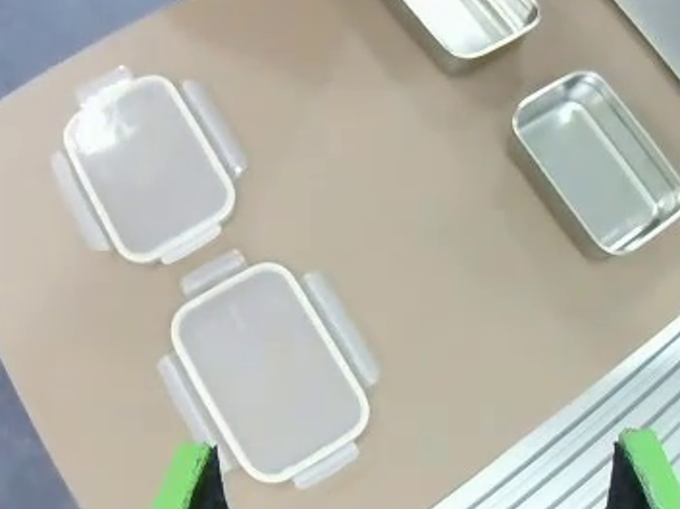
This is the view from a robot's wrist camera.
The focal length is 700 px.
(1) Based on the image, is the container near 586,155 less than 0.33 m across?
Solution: yes
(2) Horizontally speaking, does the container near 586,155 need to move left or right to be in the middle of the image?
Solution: left
